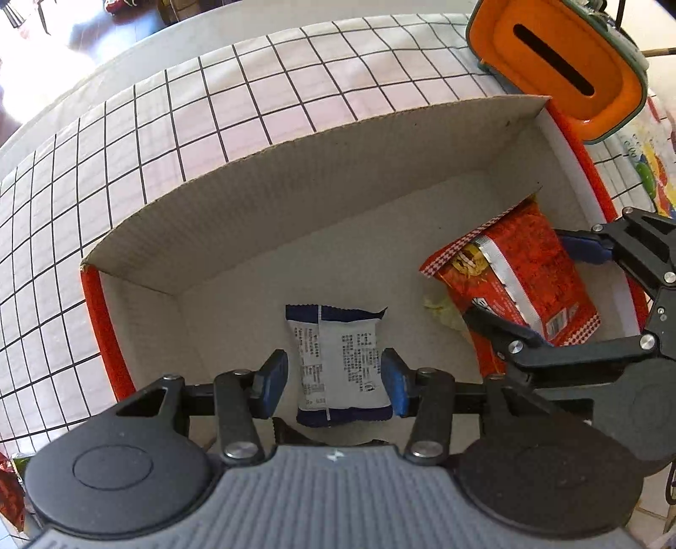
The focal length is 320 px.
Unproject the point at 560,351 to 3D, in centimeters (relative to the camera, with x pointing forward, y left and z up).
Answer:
(10.3, -9.2, -2.9)

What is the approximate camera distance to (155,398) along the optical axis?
81 mm

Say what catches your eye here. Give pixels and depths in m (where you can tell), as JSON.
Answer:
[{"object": "orange tissue holder", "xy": [557, 63], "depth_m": 0.190}, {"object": "green scrap", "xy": [443, 313], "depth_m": 0.204}, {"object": "white cardboard box", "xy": [296, 178], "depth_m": 0.145}, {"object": "red packet", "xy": [527, 279], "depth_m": 0.154}, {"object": "colourful printed sheet", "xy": [646, 165]}]

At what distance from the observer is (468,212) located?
0.23 metres

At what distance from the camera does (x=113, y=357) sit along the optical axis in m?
0.10

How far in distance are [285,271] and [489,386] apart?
0.16 m

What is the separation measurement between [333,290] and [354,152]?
0.10 metres

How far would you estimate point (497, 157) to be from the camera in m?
0.21

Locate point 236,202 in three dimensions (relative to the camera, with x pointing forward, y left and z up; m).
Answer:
(0.141, 0.047, 0.038)

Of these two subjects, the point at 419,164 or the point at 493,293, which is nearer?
the point at 493,293

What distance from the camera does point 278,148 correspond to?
11.9cm

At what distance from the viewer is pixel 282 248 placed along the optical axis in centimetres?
21.8

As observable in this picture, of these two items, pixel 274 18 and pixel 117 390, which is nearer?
pixel 117 390

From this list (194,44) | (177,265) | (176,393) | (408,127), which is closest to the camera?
(176,393)

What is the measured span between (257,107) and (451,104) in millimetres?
180

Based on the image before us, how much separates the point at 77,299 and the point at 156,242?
0.514 feet

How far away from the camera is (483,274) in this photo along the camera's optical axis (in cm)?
16.0

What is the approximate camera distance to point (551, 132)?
0.494 feet
